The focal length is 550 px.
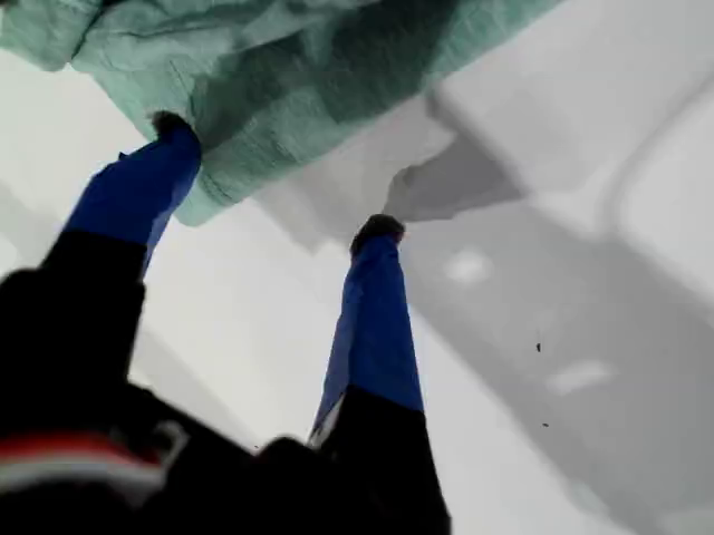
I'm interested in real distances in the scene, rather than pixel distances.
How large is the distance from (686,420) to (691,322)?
0.105 ft

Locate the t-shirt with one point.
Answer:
(334, 68)

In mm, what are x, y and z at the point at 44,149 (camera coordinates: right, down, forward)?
(-115, -44, 206)

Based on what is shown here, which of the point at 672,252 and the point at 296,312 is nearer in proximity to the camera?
the point at 672,252

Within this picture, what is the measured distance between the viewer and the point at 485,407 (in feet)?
0.567

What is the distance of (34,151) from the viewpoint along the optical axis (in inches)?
8.24

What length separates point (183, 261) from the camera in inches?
7.97

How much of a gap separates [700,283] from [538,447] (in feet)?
0.241

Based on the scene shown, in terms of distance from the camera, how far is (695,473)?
0.153m

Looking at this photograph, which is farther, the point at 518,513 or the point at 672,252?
the point at 518,513

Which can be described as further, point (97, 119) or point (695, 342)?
point (97, 119)

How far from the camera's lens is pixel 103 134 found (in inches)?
7.42

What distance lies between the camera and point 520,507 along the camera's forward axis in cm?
19.0

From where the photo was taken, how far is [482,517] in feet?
0.661

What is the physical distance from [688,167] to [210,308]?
161 mm

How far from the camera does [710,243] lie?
12.0cm

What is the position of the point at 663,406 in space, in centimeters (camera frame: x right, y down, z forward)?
(8.3, 3.7, 14.8)

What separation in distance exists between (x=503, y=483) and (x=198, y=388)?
0.449 feet
